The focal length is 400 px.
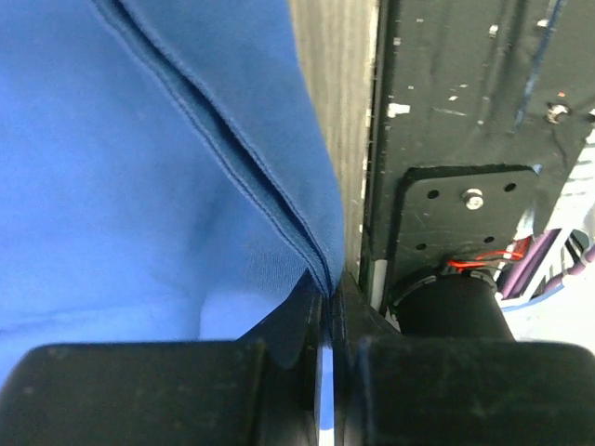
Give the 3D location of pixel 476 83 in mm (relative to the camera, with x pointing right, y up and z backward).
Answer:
(75, 58, -161)

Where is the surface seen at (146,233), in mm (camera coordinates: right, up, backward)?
(-79, -6, -218)

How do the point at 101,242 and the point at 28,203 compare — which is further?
the point at 101,242

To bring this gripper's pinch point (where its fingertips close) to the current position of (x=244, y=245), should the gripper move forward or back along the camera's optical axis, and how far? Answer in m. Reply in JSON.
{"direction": "forward", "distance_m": 0.066}

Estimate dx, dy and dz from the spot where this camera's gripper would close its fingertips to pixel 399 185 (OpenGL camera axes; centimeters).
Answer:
(4.1, 3.8, -5.3)

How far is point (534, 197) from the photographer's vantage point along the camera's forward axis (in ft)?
0.67

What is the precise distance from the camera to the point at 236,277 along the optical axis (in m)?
0.23

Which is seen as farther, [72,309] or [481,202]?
[72,309]

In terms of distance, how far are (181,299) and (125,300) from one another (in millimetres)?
33

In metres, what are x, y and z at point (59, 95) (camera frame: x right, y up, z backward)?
(-0.092, 0.050, -0.163)

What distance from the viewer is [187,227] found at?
0.22m

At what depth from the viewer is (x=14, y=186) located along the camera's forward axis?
19.1 centimetres

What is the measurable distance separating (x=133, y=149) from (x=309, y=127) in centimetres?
8.4

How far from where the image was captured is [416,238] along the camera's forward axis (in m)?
0.22

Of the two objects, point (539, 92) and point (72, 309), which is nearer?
point (539, 92)

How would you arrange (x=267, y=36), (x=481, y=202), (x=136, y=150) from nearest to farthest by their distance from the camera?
1. (x=267, y=36)
2. (x=136, y=150)
3. (x=481, y=202)

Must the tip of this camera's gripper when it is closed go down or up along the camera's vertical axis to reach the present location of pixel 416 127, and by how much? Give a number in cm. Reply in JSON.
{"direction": "up", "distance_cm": 6.2}

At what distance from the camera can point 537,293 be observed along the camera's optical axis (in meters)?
0.29

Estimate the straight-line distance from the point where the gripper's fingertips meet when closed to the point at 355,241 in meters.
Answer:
0.09

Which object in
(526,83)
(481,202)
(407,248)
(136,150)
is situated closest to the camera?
(526,83)

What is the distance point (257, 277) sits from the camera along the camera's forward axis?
0.22 m

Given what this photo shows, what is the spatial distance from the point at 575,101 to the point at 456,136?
0.05 meters

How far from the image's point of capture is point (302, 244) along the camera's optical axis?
5.08 inches

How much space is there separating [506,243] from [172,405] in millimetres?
240

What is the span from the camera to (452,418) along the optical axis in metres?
0.03

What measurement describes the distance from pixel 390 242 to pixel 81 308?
0.628 ft
